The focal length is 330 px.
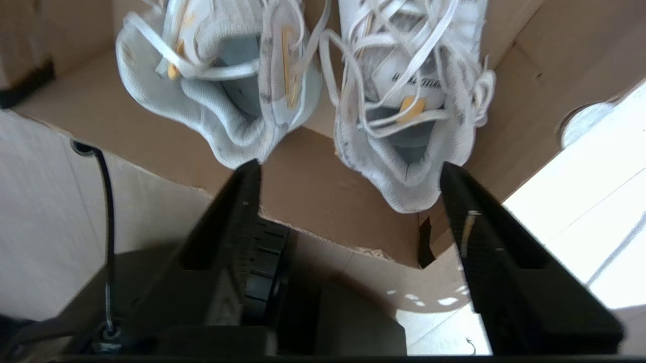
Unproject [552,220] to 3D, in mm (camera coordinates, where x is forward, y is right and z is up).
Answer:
(355, 251, -41)

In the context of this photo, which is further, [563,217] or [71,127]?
[563,217]

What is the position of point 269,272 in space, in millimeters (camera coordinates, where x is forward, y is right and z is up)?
(341, -58, -94)

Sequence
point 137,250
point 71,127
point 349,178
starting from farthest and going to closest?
1. point 137,250
2. point 349,178
3. point 71,127

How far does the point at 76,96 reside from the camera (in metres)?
0.250

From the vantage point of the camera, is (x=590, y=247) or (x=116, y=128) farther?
(x=590, y=247)

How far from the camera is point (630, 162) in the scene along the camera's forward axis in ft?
0.962

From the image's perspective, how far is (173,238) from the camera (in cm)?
50.8

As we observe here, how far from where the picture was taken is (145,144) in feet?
0.834

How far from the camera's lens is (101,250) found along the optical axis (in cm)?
60.6

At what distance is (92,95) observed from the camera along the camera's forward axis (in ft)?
0.843

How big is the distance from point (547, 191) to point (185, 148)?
35.1cm

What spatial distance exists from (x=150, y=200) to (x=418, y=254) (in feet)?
1.253

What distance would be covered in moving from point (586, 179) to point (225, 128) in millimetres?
338

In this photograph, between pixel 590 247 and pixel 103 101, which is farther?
pixel 590 247

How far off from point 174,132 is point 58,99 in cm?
8.3

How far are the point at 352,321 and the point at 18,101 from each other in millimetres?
392

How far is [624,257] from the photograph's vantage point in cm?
37.0

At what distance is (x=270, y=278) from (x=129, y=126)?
19.4cm

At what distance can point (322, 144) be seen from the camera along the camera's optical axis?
335mm

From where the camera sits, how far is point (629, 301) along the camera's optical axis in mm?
417

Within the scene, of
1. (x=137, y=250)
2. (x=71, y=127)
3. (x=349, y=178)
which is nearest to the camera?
(x=71, y=127)

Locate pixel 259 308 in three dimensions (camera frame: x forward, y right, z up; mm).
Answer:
(335, -68, -130)
